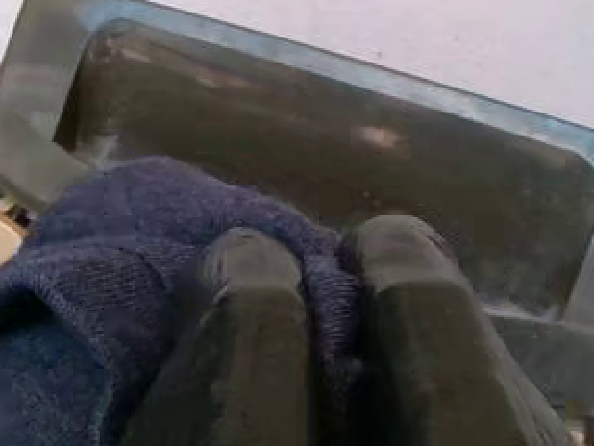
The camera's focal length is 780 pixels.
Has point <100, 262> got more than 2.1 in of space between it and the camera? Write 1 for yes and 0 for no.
1
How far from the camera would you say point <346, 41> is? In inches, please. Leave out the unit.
24.0
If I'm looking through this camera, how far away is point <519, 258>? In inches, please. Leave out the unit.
16.8
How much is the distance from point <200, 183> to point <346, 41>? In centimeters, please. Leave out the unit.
51.0
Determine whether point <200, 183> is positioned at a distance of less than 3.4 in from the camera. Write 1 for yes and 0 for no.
0
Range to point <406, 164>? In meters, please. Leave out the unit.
0.444
